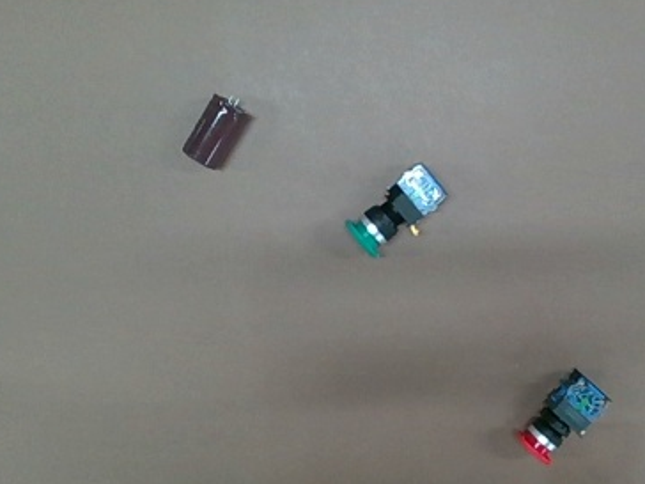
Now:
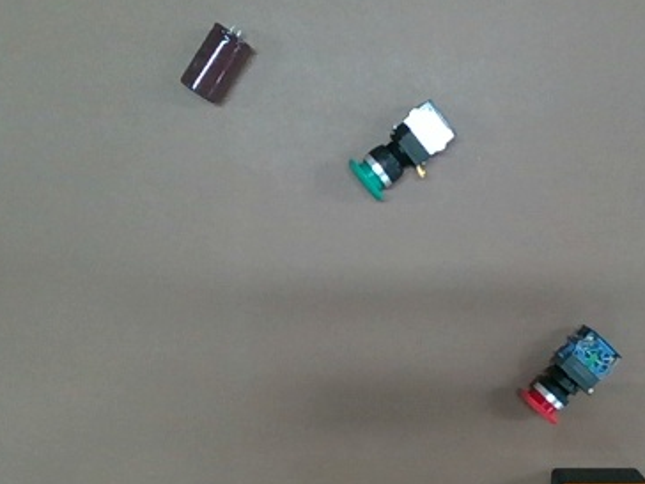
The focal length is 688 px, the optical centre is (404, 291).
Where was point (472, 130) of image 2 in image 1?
[463, 188]
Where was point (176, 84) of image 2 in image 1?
[178, 151]
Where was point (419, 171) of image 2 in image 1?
[412, 229]
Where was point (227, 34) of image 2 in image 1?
[225, 105]
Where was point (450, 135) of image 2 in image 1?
[442, 195]
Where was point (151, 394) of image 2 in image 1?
[164, 442]
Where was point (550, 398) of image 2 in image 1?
[543, 440]
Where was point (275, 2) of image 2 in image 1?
[271, 71]
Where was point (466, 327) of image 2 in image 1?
[462, 373]
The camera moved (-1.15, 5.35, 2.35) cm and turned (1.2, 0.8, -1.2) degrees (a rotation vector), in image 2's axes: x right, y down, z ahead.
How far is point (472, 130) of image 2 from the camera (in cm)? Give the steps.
Match in image 1: (463, 188)
Lens distortion: small
Corrected for the turn = (463, 188) rotated by (-1.2, -0.8, 1.2) degrees = (455, 204)
Disparity in y = 204 - 130 = 74 px
Pixels from centre = 204 - 291 = -87 px
Depth = (focal length * move down - pixels from centre * move ahead) / disparity = (688 * 5.35 - (-87) * 2.35) / 74 = (3680.8 - (-204.45)) / 74 = 3885.25 / 74 = 52.5 cm
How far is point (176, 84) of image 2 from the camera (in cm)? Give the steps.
Match in image 1: (178, 151)
Lens distortion: small
Corrected for the turn = (178, 151) rotated by (-1.2, -0.8, 1.2) degrees = (171, 161)
Disparity in y = 161 - 84 = 77 px
Pixels from centre = 161 - 291 = -130 px
Depth = (focal length * move down - pixels from centre * move ahead) / disparity = (688 * 5.35 - (-130) * 2.35) / 77 = (3680.8 - (-305.5)) / 77 = 3986.3 / 77 = 51.8 cm
